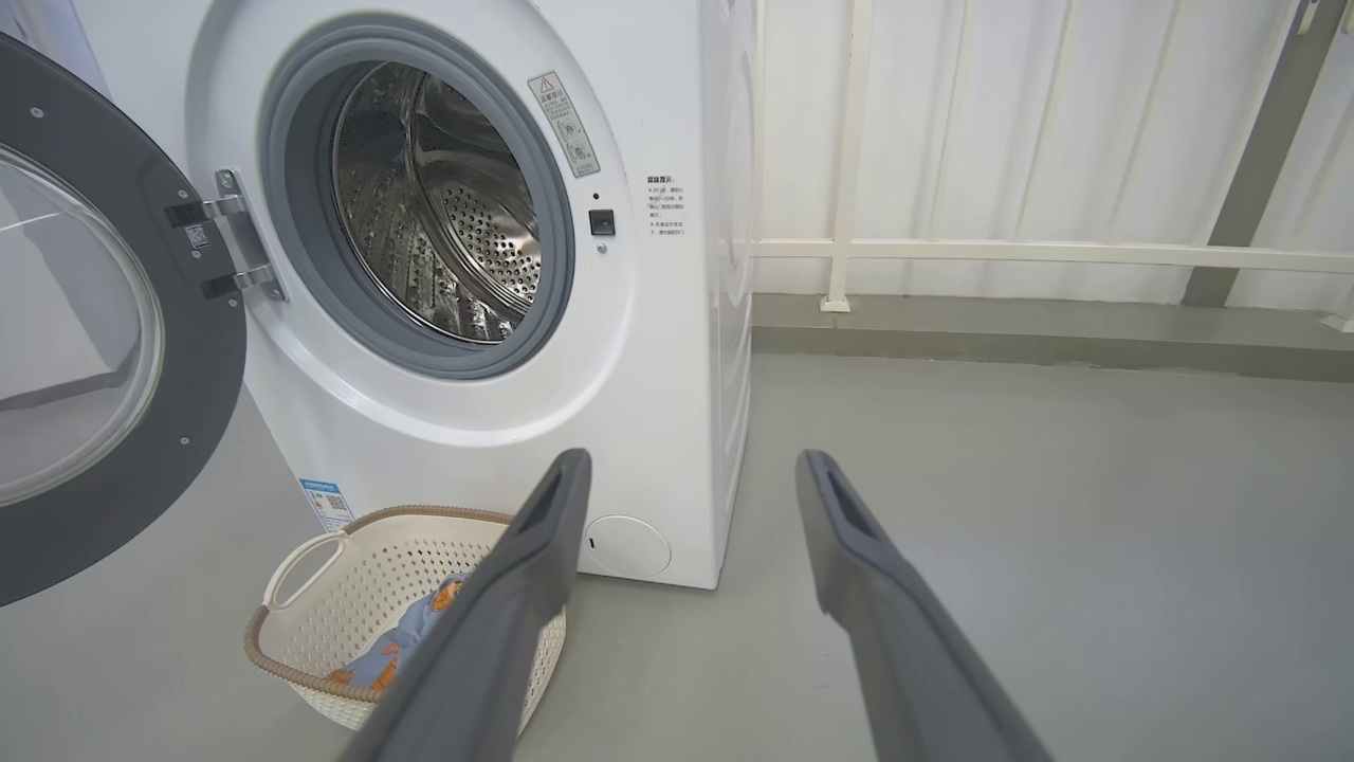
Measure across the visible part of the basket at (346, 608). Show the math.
True span: about 21.2 cm
Opposite edges: (291, 684), (423, 506)
Span in pixels = sqrt((423 - 291)^2 + (684 - 506)^2) = 222 px
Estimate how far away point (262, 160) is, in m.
0.473
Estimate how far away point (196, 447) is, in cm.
48.6
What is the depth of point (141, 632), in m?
0.625
